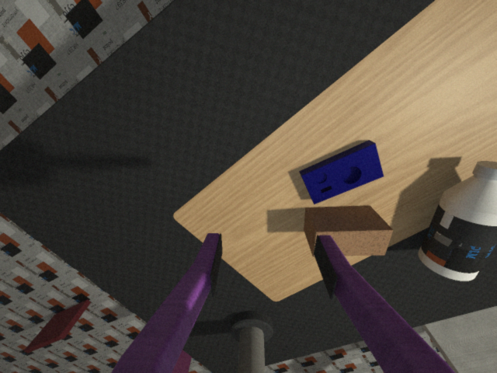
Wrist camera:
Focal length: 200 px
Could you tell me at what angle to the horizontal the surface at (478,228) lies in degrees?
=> 28 deg.
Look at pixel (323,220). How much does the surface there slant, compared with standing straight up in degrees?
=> 0 deg.
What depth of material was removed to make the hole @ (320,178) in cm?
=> 0.3 cm.
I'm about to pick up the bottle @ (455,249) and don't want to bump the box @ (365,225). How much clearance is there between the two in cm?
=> 8.0 cm.
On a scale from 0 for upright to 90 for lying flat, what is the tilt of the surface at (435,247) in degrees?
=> 11 deg.
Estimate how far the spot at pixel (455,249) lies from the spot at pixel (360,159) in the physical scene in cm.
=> 17.4 cm.
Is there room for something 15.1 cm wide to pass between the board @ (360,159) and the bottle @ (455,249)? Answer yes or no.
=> No.
